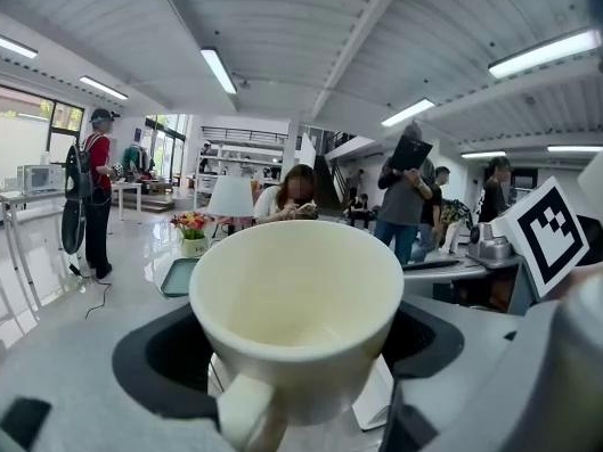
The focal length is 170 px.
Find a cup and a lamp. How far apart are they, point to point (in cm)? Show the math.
Cup: pixel (296, 302), depth ≈ 9.7 cm
Lamp: pixel (230, 200), depth ≈ 67.8 cm
Gap across the image ≈ 27.6 cm
Depth gap = 67.8 - 9.7 = 58.1 cm
Straight-line distance = sqrt(gap across the image^2 + depth gap^2) = sqrt(27.6^2 + 58.1^2) = 64.3 cm
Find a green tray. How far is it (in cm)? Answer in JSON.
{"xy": [174, 285], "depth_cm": 45.9}
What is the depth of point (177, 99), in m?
3.243
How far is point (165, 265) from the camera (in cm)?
54.5
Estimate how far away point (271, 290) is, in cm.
9.7
